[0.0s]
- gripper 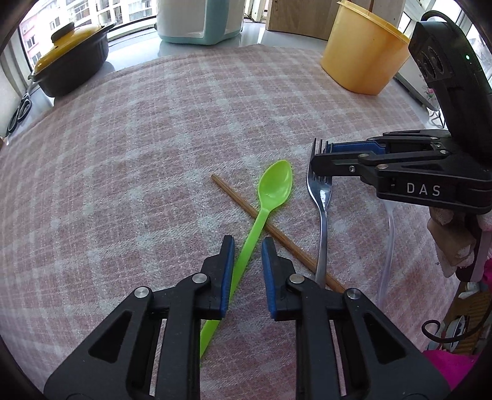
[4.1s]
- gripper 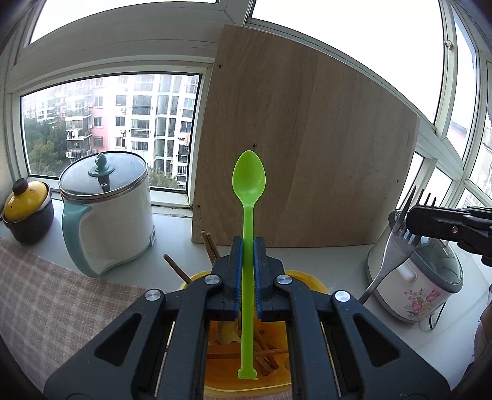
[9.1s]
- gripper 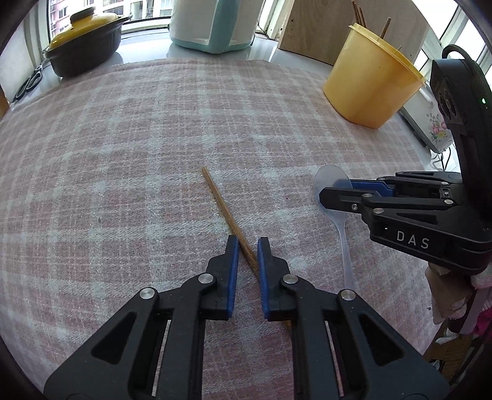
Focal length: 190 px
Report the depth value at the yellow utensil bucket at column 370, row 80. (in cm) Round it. About 18 centimetres.
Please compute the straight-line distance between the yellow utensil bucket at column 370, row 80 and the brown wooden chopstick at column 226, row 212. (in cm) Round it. About 25 centimetres.
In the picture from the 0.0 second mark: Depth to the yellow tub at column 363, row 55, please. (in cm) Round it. About 17 centimetres.
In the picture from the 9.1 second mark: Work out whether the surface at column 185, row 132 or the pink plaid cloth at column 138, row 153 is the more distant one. The surface at column 185, row 132.
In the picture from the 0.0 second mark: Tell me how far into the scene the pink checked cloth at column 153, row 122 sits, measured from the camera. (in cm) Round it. About 16 centimetres.
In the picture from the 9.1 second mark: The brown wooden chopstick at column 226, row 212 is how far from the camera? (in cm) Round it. About 14 centimetres.
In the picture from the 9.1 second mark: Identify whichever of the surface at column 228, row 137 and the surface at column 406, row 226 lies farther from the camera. The surface at column 228, row 137.
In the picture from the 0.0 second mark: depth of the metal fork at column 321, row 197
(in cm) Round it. About 15 centimetres.
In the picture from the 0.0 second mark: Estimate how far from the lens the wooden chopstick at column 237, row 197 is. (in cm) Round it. About 14 centimetres.
